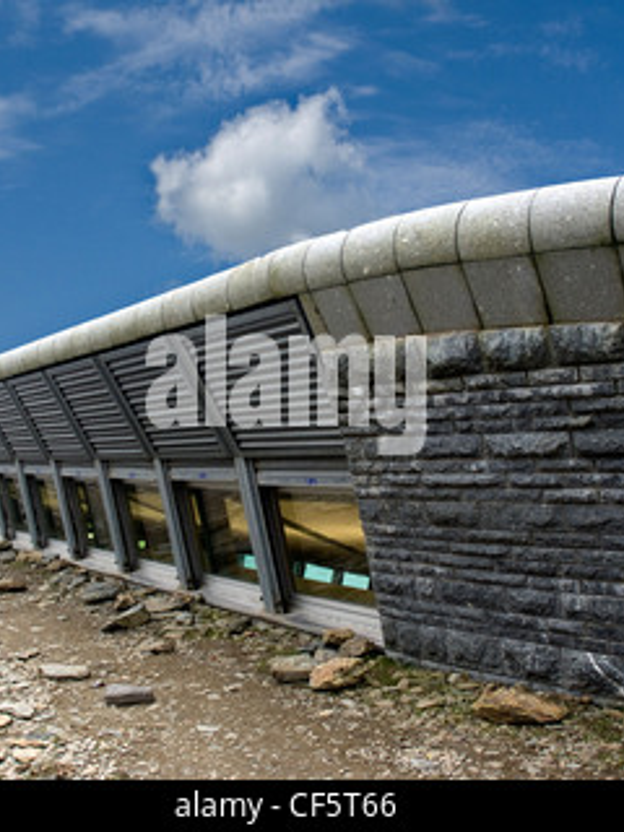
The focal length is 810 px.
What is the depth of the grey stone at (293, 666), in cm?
639.8
